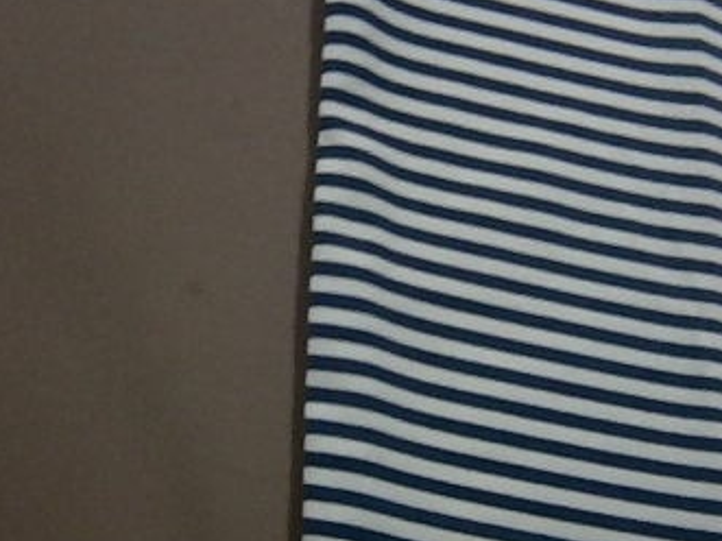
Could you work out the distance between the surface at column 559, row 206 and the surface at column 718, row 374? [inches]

The estimated distance from the surface at column 718, row 374 to the surface at column 559, row 206 is 2.3 in.

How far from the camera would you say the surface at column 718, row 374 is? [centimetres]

In this image, the depth of the surface at column 718, row 374 is roughly 25.9 cm.

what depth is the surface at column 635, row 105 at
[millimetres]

Seen from the camera, the surface at column 635, row 105 lies at a depth of 285 mm.

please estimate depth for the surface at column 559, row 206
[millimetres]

Along the camera's viewing axis, the surface at column 559, row 206 is 268 mm out.

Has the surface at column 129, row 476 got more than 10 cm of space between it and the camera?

yep

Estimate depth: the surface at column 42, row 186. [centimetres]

The camera is separated from the surface at column 42, row 186 by 23.6 cm.

